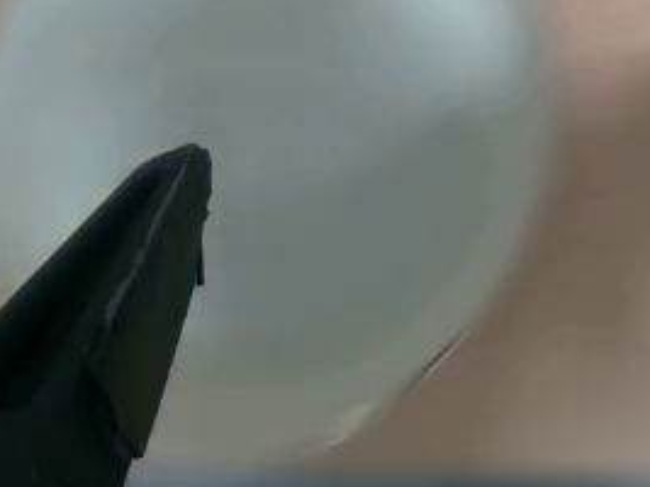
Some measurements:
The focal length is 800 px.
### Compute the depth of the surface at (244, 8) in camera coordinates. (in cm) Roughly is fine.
I'd estimate 23 centimeters.

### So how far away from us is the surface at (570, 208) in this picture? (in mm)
Maybe 189 millimeters.

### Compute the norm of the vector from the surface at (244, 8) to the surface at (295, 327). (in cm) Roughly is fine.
~9 centimeters

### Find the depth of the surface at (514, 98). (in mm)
Somewhere near 200 millimeters.

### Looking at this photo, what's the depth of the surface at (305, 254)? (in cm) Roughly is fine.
21 centimeters or so.

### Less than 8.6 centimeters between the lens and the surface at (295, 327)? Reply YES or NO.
NO

